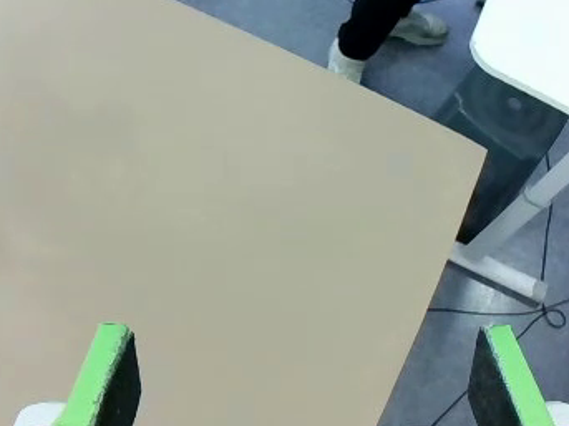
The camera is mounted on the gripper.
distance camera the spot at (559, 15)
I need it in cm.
It's 87.0 cm away.

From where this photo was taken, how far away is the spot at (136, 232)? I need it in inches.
I'd say 26.5 in.

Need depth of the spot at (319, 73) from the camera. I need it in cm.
Somewhere near 77.8 cm.

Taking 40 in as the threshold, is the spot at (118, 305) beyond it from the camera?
No

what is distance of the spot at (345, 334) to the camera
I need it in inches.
Depth: 25.7 in.

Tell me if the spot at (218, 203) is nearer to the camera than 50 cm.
No

